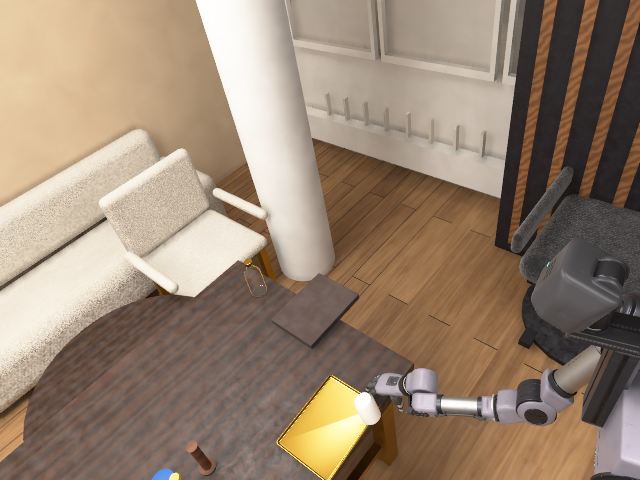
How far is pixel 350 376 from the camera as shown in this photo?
1.688 metres

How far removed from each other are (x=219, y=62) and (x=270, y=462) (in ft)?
5.524

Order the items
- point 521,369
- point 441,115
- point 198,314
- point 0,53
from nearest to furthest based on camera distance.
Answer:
point 198,314
point 521,369
point 0,53
point 441,115

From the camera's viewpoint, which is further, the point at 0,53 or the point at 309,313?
the point at 0,53

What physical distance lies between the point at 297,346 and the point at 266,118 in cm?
111.4

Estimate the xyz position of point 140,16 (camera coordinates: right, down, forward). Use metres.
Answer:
(-1.168, -1.455, 3.078)

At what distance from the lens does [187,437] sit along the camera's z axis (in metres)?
1.620

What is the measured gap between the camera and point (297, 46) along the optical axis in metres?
3.768

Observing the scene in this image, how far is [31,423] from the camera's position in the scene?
2.085 metres

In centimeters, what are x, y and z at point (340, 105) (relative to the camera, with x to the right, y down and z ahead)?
(16.7, -109.7, 385.6)

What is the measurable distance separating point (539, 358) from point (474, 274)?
64.1 centimetres

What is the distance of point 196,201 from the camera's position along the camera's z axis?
9.742 feet

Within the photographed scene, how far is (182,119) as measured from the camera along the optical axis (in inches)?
141.41

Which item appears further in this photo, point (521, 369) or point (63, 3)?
point (63, 3)

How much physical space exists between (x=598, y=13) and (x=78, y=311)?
300.6 cm

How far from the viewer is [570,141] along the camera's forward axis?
229.0 centimetres

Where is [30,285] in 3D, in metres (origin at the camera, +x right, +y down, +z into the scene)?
(-1.785, 0.280, 2.915)

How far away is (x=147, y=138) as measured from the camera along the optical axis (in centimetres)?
329.9

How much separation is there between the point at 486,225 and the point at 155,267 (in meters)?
2.144

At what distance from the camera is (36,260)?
3020 millimetres

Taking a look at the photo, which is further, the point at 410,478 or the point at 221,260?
the point at 221,260

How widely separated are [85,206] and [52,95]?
70.8 centimetres

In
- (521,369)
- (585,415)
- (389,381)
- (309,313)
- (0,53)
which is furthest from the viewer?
(0,53)
